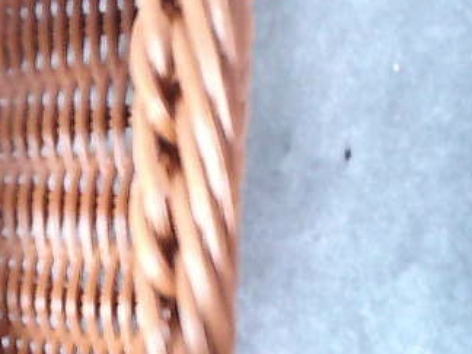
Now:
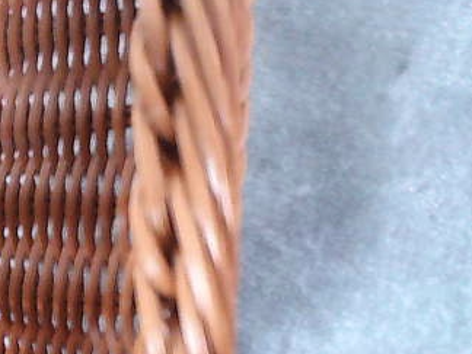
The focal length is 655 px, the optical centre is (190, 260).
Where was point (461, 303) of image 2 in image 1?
[361, 323]
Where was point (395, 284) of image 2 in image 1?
[310, 316]
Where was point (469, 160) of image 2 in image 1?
[347, 210]
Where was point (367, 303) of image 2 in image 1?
[292, 335]
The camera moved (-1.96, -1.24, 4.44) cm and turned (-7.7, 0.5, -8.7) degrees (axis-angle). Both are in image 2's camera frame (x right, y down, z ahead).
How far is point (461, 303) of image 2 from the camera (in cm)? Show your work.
In image 1: (361, 323)
Lens distortion: small
Corrected for the turn = (361, 323) rotated by (7.7, -0.5, 8.7) degrees = (349, 260)
Shift in x = 349 - 461 = -112 px
Pixels from centre = 349 - 190 = 159 px
Depth = (focal length × move right - pixels from centre × move ahead) / shift = (655 × (-1.96) - 159 × 4.44) / (-112) = (-1283.8 - 705.96) / (-112) = -1989.76 / (-112) = 17.8 cm
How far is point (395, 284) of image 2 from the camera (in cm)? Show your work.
In image 1: (310, 316)
Lens distortion: small
Corrected for the turn = (310, 316) rotated by (7.7, -0.5, 8.7) degrees = (300, 245)
Shift in x = 300 - 395 = -95 px
Pixels from centre = 300 - 190 = 110 px
Depth = (focal length × move right - pixels from centre × move ahead) / shift = (655 × (-1.96) - 110 × 4.44) / (-95) = (-1283.8 - 488.4) / (-95) = -1772.2 / (-95) = 18.7 cm
